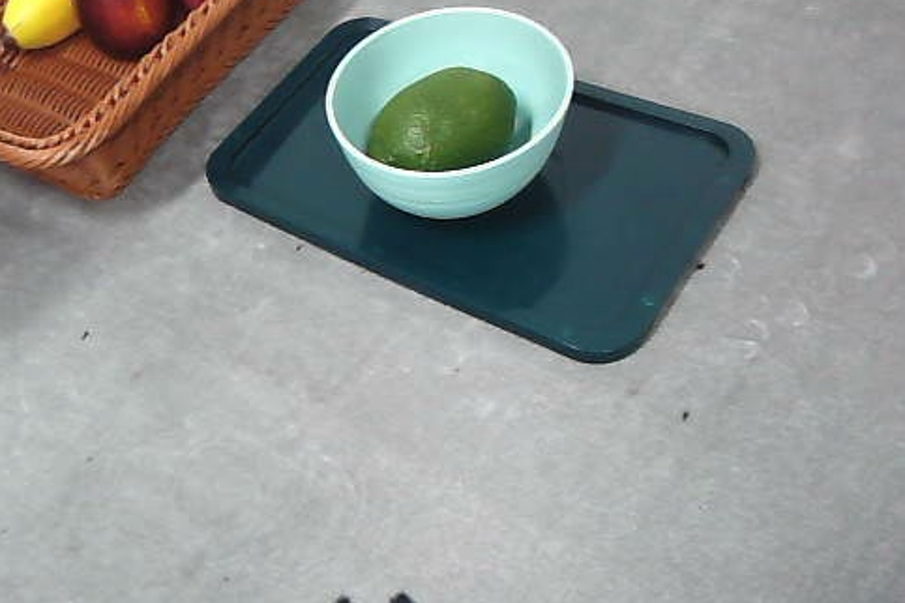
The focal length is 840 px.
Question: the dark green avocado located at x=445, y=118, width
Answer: Approx. 6.8 cm.

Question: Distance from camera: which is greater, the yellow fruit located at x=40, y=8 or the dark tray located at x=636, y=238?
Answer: The yellow fruit.

